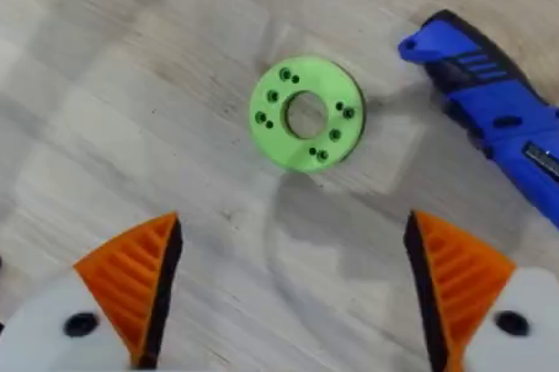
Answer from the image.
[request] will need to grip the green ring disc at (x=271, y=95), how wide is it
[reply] Approximately 8.9 cm
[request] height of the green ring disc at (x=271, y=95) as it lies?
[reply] Approximately 2.2 cm
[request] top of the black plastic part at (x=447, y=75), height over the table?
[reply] Approximately 3.5 cm
